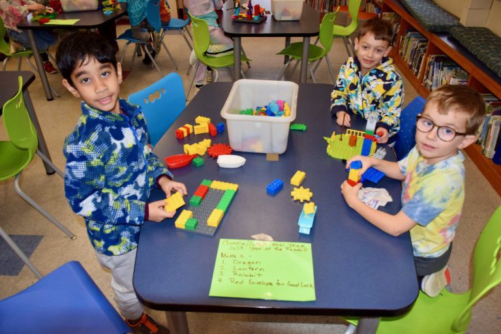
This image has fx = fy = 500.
Input: Say which is more distant from the camera: the dark blue table top at 333,235 or the clear plastic storage bin at 256,124.
(A) the clear plastic storage bin
(B) the dark blue table top
Output: A
Input: The boy in blue floral jacket at 111,167 vs point 364,42, which is nearer the lens?
(A) the boy in blue floral jacket at 111,167
(B) point 364,42
Output: A
Input: The tie-dye t-shirt is less than 2 meters from camera, true?
(A) Yes
(B) No
Output: A
Input: quick q: point 194,223 under 0.59 meters from the cam?
(A) No
(B) Yes
Output: A
